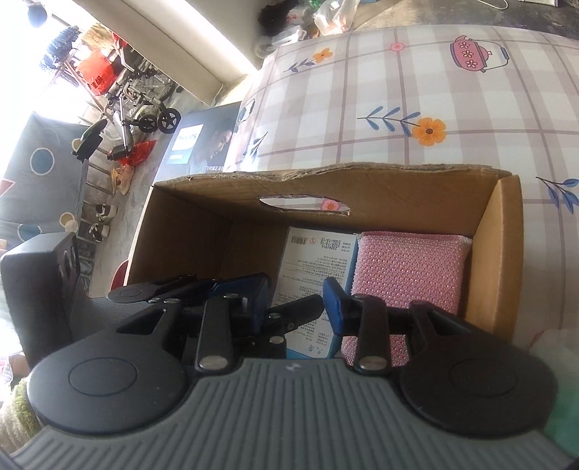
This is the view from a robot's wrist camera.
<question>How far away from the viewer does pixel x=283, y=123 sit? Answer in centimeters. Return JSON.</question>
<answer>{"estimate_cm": 37.6}</answer>
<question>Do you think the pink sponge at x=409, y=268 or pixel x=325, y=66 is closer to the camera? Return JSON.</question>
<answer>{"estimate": "pink sponge at x=409, y=268"}</answer>
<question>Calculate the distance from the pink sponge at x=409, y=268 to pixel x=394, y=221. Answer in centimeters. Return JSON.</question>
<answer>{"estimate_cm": 3.9}</answer>
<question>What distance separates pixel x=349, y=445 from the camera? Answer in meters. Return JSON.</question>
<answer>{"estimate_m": 0.034}</answer>
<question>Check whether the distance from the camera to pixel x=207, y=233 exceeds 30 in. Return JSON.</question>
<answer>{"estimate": false}</answer>
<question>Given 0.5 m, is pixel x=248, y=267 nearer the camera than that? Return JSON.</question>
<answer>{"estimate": true}</answer>
